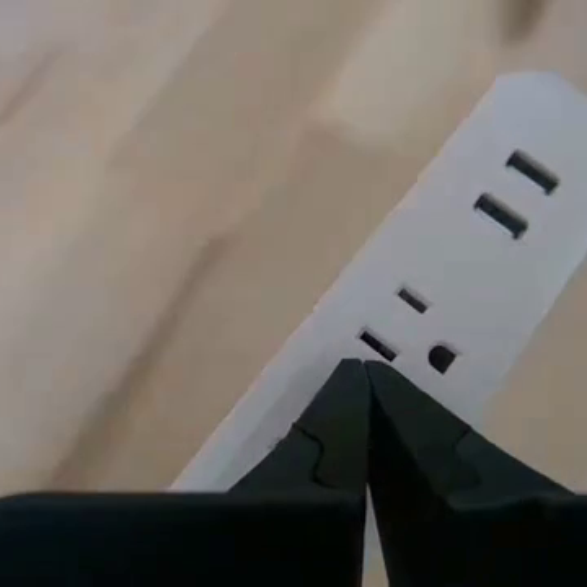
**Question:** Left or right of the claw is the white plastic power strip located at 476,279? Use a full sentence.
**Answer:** Horizontally, the white plastic power strip located at 476,279 is offset from the gripper to the right.

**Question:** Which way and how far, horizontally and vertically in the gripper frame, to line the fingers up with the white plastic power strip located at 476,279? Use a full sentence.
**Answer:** In the gripper frame, pointing the fingers straight at the white plastic power strip located at 476,279 calls for a shift of 0.9 inches to the right and 0.9 inches up.

